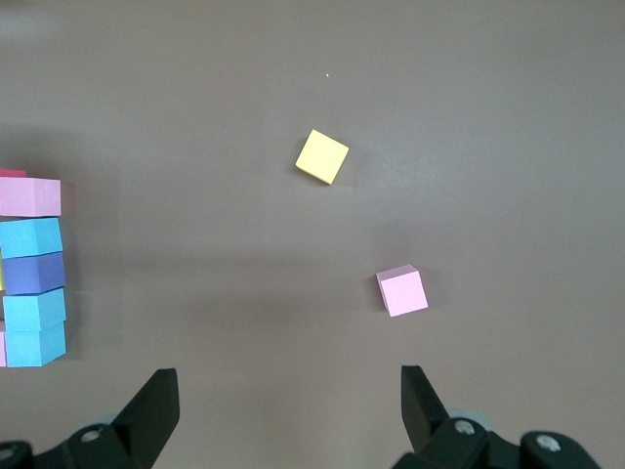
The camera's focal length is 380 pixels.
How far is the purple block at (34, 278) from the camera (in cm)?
62.6
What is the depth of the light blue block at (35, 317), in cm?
63.0
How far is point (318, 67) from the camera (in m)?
0.617
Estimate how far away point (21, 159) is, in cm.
65.8
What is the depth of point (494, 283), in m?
0.636
